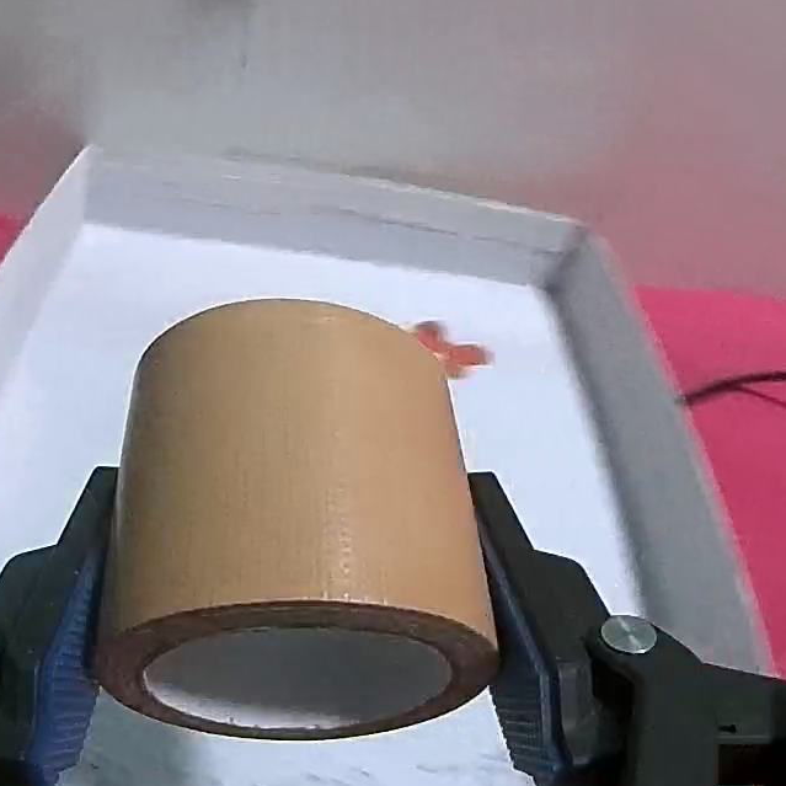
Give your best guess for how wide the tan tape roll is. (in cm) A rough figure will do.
5

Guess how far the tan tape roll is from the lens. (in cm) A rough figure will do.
8

